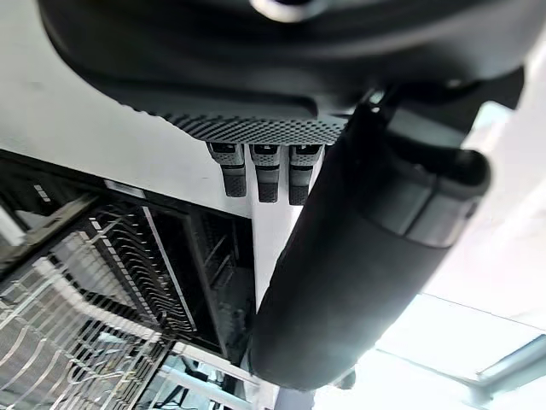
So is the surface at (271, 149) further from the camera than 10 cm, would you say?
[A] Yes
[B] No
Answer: A
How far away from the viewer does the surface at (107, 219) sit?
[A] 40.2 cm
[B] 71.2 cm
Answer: A
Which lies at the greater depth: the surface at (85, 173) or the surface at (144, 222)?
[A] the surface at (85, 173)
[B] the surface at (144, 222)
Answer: B
